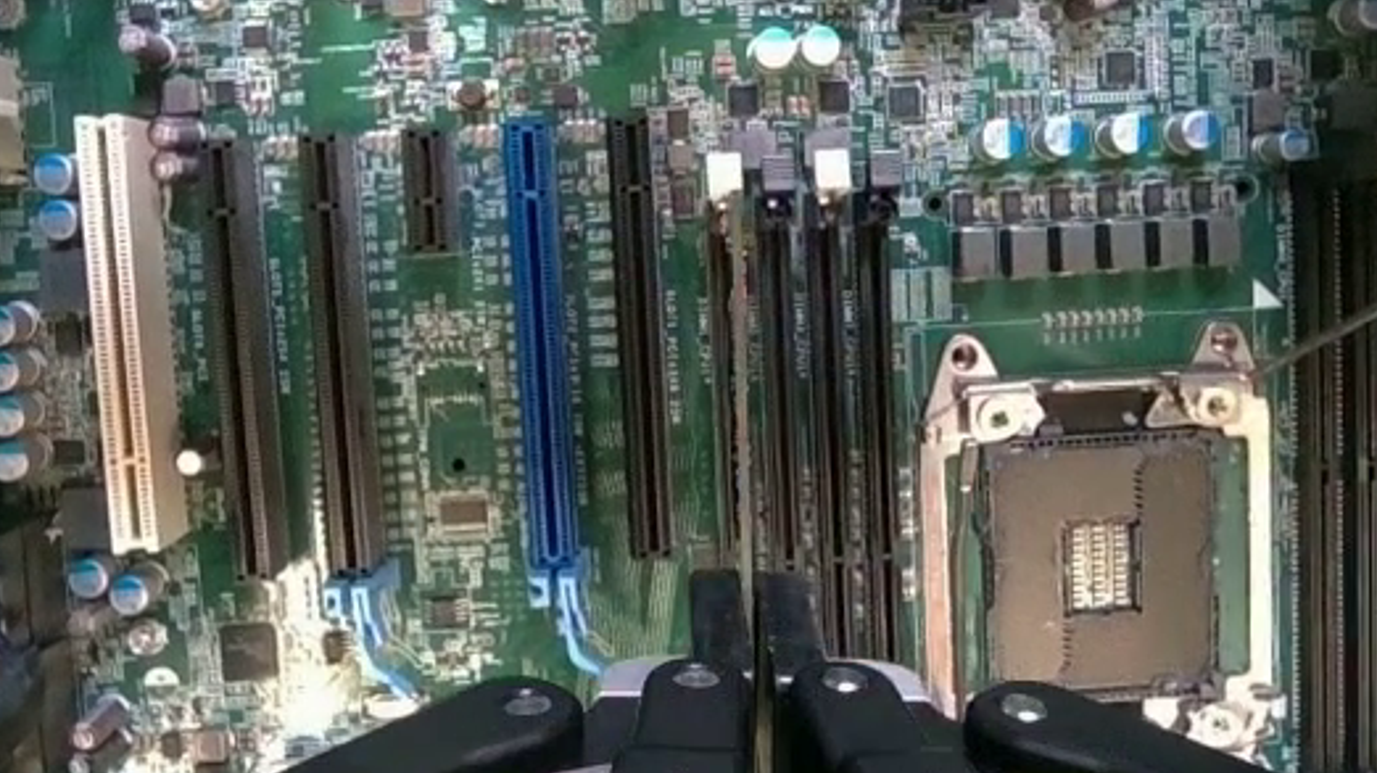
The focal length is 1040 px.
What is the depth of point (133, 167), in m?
0.203
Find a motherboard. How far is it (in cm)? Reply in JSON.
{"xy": [457, 460], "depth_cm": 22.0}
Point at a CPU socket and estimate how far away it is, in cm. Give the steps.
Pixel: (1103, 552)
Opposite edges: (919, 523), (1270, 507)
Apparent size = √((1270 − 919)² + (523 − 507)²) = 351 px
Actual size ≈ 7.7 cm
Depth = focal length × actual size ÷ apparent size = 1040 × 7.7 ÷ 351 = 22.8 cm
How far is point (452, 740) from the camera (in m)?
0.096
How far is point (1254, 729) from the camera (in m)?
0.225
